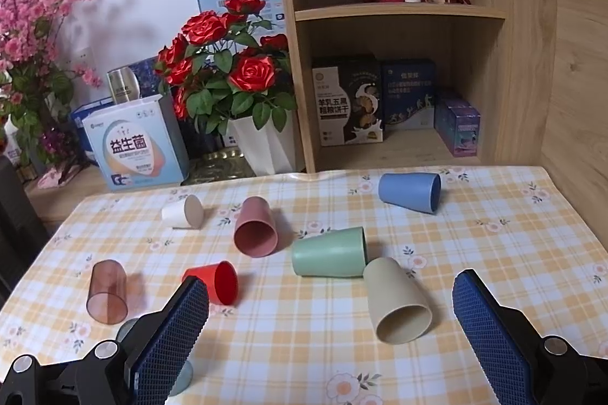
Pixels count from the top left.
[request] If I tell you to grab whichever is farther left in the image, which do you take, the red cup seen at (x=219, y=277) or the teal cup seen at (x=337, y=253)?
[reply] the red cup
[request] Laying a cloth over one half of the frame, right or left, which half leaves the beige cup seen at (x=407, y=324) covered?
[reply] right
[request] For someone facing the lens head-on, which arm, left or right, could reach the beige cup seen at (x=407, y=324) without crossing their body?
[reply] left
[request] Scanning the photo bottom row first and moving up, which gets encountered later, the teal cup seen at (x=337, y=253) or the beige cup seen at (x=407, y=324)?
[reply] the teal cup
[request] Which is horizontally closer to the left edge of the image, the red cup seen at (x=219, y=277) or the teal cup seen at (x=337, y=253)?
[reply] the red cup
